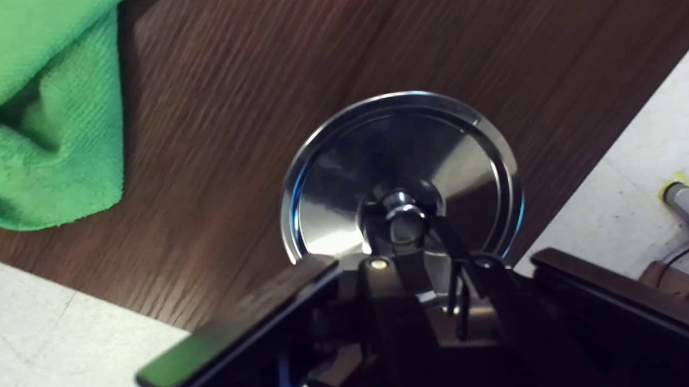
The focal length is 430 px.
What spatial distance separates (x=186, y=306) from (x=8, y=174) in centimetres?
10.4

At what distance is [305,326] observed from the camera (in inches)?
4.05

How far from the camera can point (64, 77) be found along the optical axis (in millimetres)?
168

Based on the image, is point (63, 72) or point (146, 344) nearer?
point (63, 72)

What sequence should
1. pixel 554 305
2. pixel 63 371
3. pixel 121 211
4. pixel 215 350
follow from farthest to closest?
pixel 63 371 > pixel 121 211 > pixel 554 305 > pixel 215 350

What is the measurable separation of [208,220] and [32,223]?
7.7 centimetres

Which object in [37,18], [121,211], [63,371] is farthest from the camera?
[63,371]

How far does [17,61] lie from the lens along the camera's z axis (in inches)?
6.43

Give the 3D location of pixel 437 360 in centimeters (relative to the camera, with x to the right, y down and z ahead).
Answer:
(1.8, 3.3, 8.4)

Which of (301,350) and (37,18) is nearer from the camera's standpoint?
(301,350)

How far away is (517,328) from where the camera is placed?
95 mm

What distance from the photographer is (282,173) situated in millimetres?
215

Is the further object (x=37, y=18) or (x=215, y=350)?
(x=37, y=18)

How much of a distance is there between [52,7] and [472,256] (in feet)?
0.570

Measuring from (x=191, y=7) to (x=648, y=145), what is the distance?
3.376ft

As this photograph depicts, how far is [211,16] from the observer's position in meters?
0.184

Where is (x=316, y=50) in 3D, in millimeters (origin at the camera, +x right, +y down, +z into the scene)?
(-13, -65, 196)

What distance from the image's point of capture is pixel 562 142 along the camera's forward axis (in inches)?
9.25

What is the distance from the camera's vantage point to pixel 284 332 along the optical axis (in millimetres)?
98

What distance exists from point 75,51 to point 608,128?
257mm

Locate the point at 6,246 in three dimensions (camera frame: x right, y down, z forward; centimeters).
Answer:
(-16.3, 2.6, 20.5)

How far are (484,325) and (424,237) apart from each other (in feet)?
0.186

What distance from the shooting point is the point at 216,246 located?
0.733 ft
